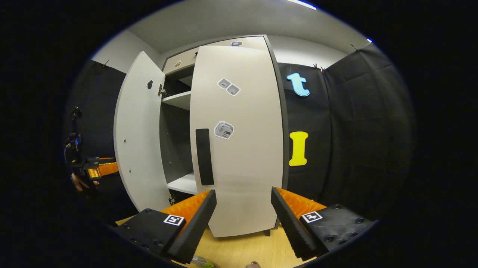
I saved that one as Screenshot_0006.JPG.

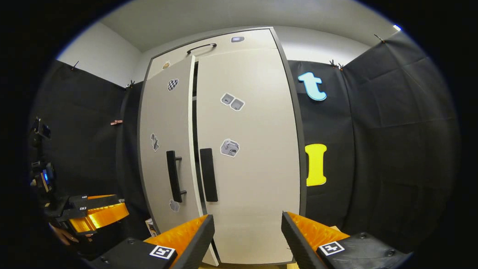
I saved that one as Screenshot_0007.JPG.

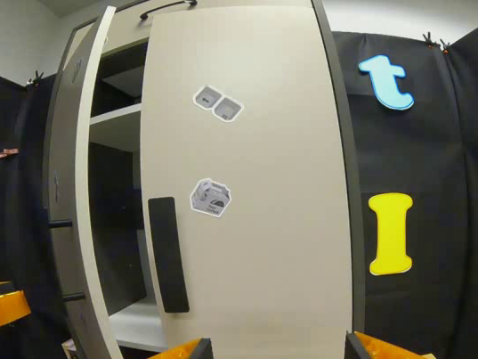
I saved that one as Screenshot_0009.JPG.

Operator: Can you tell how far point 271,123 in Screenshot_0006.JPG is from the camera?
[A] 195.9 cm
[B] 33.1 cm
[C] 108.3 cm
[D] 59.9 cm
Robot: B
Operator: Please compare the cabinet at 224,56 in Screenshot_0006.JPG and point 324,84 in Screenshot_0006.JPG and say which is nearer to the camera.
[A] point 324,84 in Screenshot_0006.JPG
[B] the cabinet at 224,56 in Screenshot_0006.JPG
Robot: B
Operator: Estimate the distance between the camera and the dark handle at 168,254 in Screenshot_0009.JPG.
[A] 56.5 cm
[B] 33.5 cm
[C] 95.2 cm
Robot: B
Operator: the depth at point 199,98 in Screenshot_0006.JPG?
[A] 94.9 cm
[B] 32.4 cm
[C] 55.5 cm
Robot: B
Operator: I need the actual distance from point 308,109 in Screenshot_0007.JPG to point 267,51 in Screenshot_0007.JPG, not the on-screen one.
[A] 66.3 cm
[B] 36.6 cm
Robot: A
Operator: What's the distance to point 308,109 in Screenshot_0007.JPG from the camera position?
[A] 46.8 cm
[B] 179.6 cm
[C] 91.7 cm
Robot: C
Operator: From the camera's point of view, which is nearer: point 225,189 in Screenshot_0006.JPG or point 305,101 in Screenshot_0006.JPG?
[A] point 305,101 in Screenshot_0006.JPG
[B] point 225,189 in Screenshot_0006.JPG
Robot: B
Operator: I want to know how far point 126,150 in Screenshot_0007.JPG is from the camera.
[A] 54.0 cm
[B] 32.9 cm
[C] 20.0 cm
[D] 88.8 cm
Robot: D
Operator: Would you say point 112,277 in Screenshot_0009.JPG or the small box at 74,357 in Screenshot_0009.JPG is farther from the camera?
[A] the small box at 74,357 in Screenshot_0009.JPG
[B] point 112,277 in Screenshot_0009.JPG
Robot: B
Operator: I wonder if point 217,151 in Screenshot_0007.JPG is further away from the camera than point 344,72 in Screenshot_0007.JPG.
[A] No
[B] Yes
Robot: A
